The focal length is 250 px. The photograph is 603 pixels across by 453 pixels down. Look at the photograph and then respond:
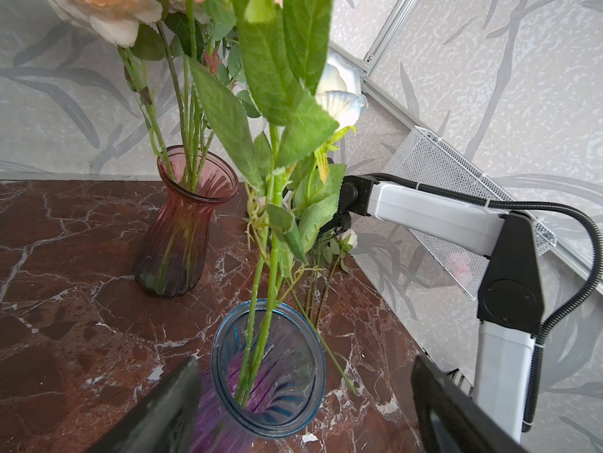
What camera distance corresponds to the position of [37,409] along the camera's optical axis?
27.7 cm

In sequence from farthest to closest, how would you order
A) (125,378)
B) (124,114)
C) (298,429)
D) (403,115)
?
1. (403,115)
2. (124,114)
3. (125,378)
4. (298,429)

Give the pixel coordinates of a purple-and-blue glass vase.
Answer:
(270,376)

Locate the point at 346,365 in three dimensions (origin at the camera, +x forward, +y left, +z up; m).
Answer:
(0.511, -0.091, -0.263)

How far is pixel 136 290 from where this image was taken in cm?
40.5

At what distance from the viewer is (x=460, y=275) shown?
55.8cm

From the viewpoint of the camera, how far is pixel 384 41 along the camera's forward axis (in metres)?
0.693

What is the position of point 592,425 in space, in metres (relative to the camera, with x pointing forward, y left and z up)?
(0.515, -0.603, -0.385)

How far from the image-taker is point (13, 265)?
0.348 metres

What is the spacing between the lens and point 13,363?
290 mm

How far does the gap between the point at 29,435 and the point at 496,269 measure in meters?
0.537

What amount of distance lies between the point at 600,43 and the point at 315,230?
0.671 m

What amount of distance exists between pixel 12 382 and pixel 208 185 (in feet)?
0.959

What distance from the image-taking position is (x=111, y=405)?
1.007 ft

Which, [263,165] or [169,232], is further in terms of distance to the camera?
[169,232]

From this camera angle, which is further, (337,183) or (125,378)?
(125,378)

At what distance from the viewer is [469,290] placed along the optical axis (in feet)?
1.809

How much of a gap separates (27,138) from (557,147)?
0.985 meters

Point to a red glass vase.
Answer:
[183, 227]
